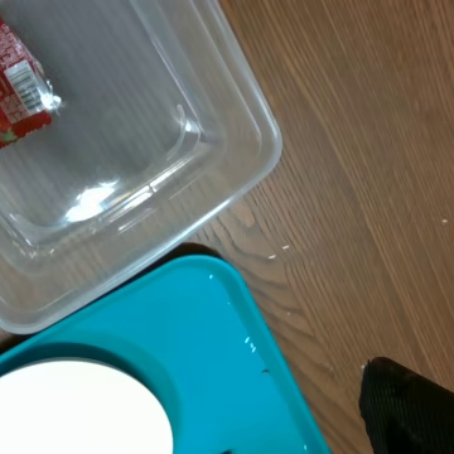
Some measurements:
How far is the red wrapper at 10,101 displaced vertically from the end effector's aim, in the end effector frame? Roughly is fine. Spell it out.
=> Three centimetres up
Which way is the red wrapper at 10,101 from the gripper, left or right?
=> Left
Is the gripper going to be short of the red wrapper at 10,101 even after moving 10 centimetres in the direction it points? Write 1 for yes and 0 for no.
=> 1
